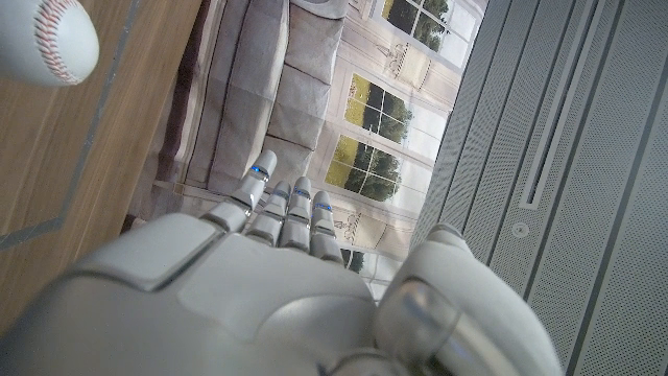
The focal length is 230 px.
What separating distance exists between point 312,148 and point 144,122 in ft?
1.32

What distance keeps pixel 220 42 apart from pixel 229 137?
22.0cm

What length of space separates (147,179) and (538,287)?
1.50 meters

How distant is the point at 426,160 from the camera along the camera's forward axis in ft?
2.81

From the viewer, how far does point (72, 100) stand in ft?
0.93

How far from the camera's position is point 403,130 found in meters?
0.81

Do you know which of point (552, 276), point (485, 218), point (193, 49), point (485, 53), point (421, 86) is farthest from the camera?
point (485, 53)

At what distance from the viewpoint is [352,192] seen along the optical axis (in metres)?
0.79

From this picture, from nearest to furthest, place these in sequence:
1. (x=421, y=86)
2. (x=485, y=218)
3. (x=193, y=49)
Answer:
(x=193, y=49) < (x=421, y=86) < (x=485, y=218)

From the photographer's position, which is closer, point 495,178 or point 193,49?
point 193,49

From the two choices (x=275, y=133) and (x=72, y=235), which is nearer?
(x=72, y=235)

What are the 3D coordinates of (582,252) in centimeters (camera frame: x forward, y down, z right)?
(95.2, 21.3, 101.3)

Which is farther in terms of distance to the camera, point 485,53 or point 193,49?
point 485,53

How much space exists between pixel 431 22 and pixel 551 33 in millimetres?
1106

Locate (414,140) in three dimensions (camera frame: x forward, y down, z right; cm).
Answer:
(83.0, -18.4, 28.1)

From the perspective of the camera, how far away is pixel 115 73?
34.8cm

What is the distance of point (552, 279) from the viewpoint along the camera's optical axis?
3.294 ft

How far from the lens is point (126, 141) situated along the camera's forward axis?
1.448 ft

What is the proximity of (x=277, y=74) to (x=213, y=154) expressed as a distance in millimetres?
263

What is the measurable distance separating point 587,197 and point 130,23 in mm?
1544

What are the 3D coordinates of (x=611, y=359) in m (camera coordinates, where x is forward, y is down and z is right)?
(0.806, 0.525, 0.953)

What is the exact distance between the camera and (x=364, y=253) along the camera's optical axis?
2.825ft

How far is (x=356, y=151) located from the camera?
2.433 ft
